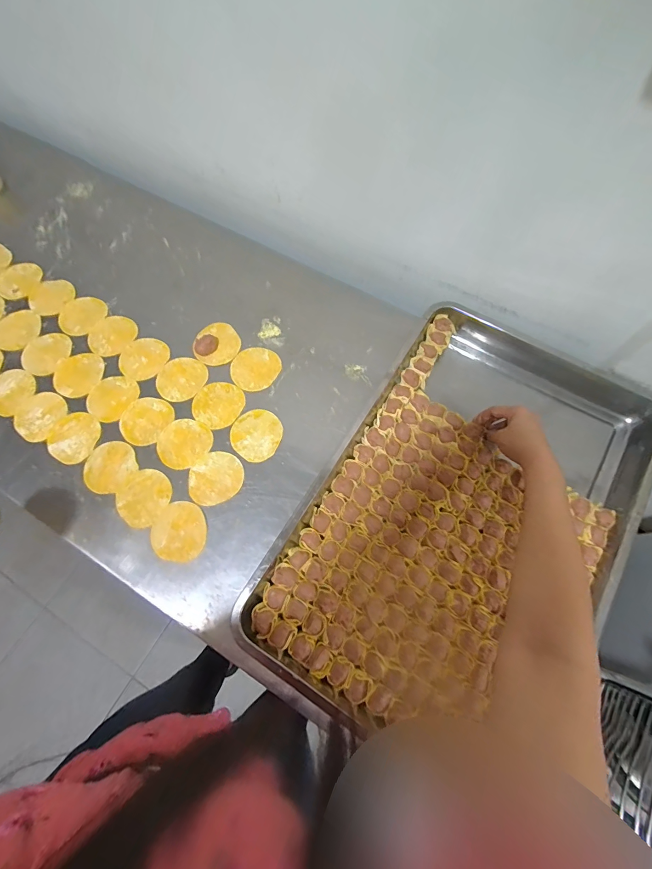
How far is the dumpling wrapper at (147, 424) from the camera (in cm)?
59.5
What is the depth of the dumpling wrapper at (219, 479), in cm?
56.1
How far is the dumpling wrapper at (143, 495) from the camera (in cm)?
55.5
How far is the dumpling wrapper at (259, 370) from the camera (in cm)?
62.4
